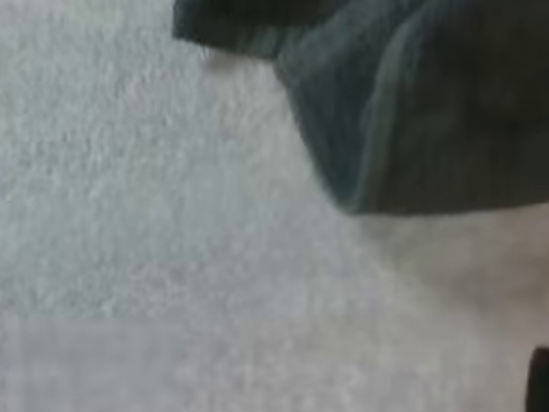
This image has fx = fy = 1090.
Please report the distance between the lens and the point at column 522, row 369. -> 13.6 inches.
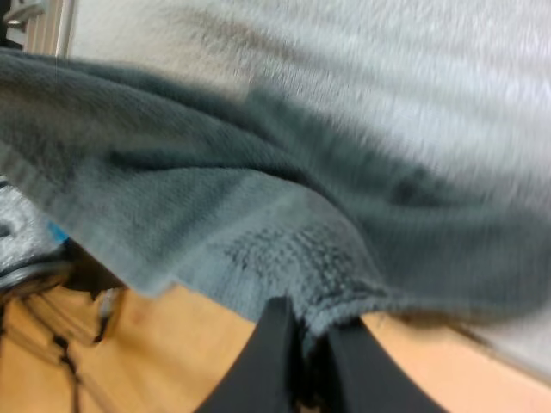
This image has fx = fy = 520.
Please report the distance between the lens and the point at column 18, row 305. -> 27.0 inches.
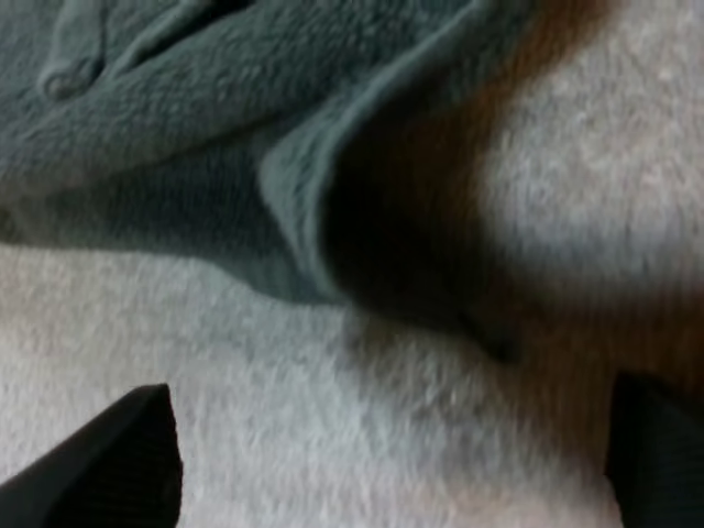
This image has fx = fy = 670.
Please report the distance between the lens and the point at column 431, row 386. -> 5.9 inches.
